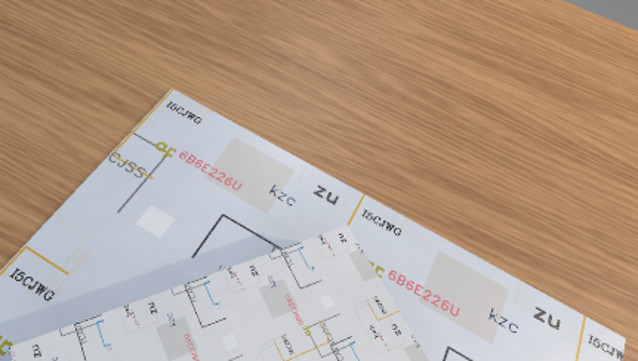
How do the point at x=49, y=123 and the point at x=475, y=184 compare, which is closer to the camera? Answer in JSON.
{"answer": "point at x=49, y=123"}
How do the point at x=205, y=83 and the point at x=455, y=333 compare, which is closer to the camera? Answer in JSON.
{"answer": "point at x=455, y=333"}
How do the point at x=398, y=117 and the point at x=181, y=159 compare, which is closer to the camera? Answer in JSON.
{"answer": "point at x=181, y=159"}
What's the range from the camera to the point at x=246, y=122? (Unit: inches) Answer in JSON.
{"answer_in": 14.0}
How far are the point at x=455, y=333 and the point at x=398, y=117 from each other? (Unit: inches) Answer in JSON.
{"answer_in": 6.8}
